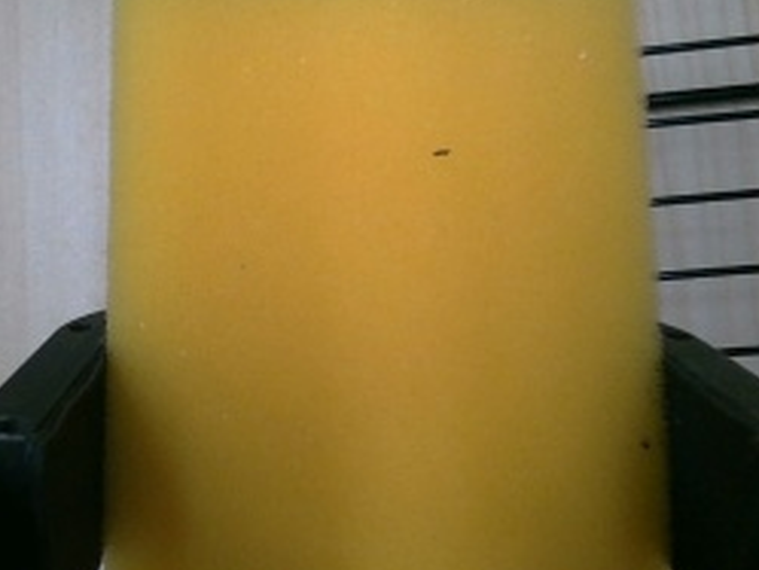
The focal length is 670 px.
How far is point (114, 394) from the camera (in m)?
0.081
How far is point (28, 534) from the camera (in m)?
0.066
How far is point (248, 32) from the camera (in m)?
0.081
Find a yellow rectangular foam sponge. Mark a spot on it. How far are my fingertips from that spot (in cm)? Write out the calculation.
Where the fingertips would meet: at (353, 336), depth ~ 11.2 cm
Yellow rectangular foam sponge: at (388, 455), depth ~ 7.8 cm
Forward = object depth - fingertip depth = 7.8 - 11.2 = -3.4 cm
Right of the fingertips ~ 0.1 cm
Down from the fingertips ~ 1.2 cm
Straight-line distance = sqrt(forward**2 + right**2 + down**2) = sqrt((-3.4)**2 + 0.1**2 + 1.2**2) = 3.6 cm
